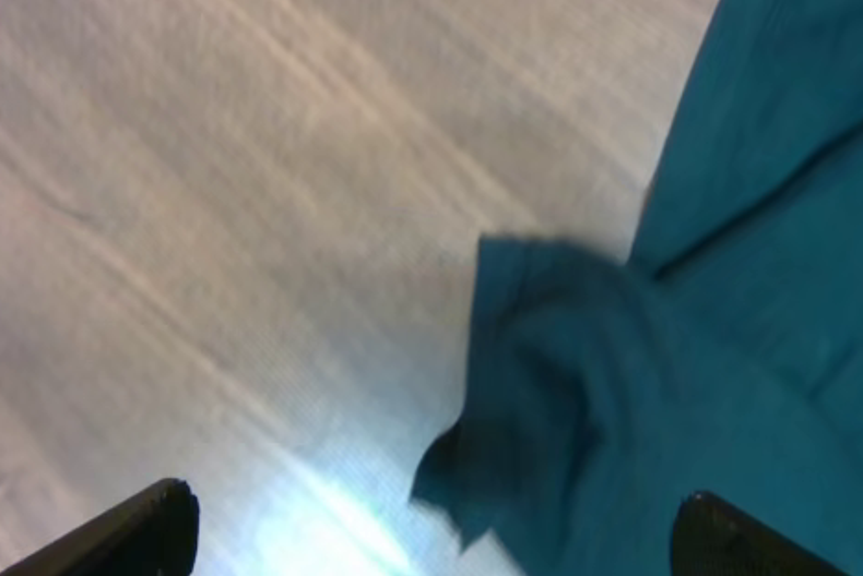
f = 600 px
How far past the fingertips, in the pointing direction, is the fabric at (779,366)?
[a] 145 millimeters
[b] 93 millimeters
[c] 60 millimeters
-> a
My fingers vs the fabric: how far apart, left to right?
[a] 145 millimeters to the right
[b] 145 millimeters to the left
-> a
